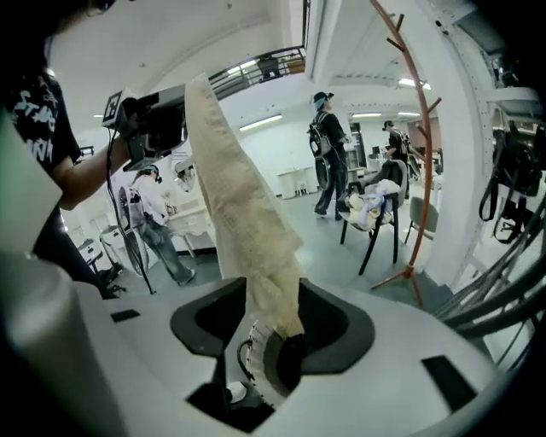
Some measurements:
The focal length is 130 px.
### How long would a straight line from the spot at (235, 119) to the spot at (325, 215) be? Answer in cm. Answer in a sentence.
distance from the spot at (235, 119) to the spot at (325, 215) is roughly 335 cm

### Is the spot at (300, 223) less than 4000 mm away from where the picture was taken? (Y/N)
Y.

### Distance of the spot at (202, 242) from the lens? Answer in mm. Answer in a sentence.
The spot at (202, 242) lies at roughly 1860 mm from the camera.

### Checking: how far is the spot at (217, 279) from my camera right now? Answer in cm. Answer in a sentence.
The distance from the camera to the spot at (217, 279) is 131 cm.

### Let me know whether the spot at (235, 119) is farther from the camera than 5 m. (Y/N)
N.

